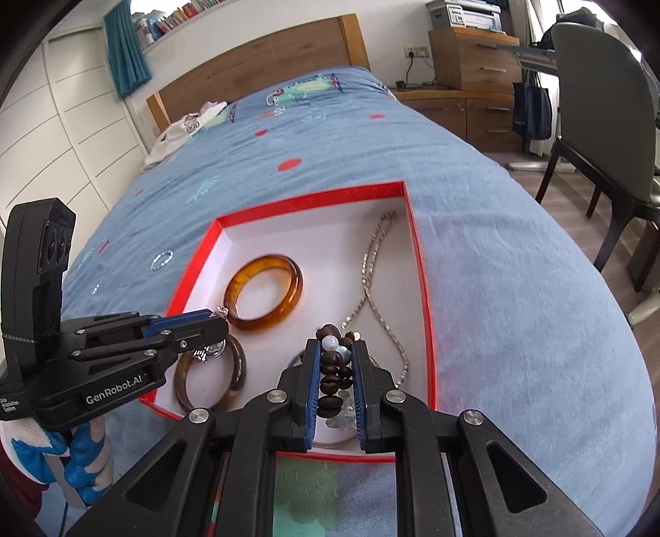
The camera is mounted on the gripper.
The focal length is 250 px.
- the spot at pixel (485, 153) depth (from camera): 126cm.
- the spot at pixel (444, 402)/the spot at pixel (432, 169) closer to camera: The spot at pixel (444, 402).
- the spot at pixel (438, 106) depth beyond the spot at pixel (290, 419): 103cm.
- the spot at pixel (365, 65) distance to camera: 115cm.
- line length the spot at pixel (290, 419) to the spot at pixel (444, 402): 10cm.
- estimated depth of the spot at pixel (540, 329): 13cm.
